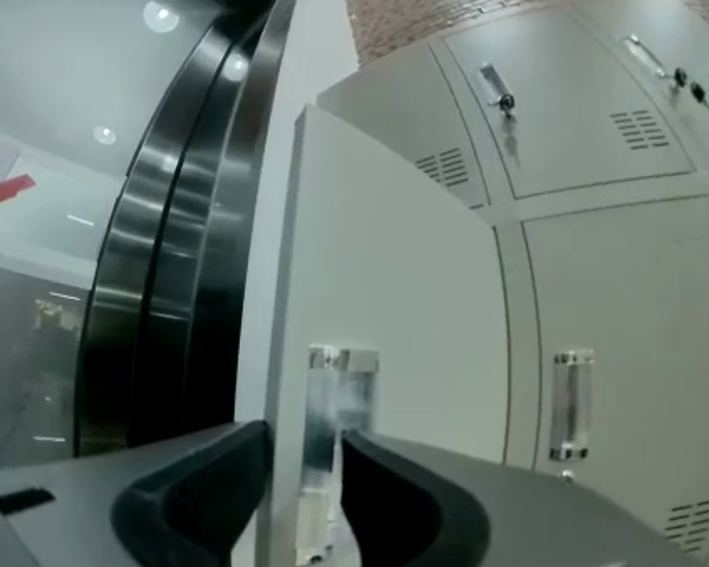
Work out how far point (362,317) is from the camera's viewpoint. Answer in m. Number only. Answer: 0.124
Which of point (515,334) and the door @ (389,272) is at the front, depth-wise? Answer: door @ (389,272)
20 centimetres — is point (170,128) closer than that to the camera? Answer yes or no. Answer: No
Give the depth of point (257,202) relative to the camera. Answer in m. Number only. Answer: 0.374
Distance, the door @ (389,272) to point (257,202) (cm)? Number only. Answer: 31.6
